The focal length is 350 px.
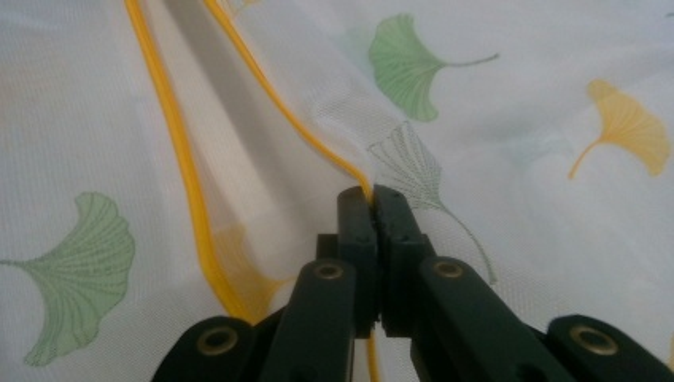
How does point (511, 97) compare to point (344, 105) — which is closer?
point (344, 105)

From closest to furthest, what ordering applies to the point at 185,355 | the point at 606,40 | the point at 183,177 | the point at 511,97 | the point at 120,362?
the point at 185,355 < the point at 120,362 < the point at 183,177 < the point at 511,97 < the point at 606,40

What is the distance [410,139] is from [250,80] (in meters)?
0.074

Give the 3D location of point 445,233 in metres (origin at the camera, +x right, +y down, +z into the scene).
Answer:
(0.045, 0.017, 0.142)

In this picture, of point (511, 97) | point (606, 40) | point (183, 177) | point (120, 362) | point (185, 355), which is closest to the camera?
point (185, 355)

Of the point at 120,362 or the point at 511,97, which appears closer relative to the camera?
the point at 120,362

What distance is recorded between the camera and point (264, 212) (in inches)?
5.34

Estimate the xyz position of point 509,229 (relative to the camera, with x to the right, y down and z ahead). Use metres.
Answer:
(0.074, 0.017, 0.147)

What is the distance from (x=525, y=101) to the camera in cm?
16.6

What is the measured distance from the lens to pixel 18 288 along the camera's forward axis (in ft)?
0.383

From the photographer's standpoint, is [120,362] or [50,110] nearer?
[120,362]

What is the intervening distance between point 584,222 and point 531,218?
1.02 inches

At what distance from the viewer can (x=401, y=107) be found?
155 millimetres

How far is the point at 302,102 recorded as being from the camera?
14.6 cm

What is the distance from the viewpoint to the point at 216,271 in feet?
0.417

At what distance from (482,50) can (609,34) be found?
0.083 m

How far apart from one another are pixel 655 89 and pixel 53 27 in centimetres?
29.1

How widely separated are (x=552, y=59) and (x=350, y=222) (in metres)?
0.159

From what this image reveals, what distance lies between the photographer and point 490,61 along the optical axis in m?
0.169

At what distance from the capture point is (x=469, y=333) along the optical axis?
5.3 centimetres

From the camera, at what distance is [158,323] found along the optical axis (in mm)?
119

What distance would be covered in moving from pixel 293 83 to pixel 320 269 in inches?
4.01

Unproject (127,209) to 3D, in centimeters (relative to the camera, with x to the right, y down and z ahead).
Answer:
(-7.8, 0.7, 12.8)
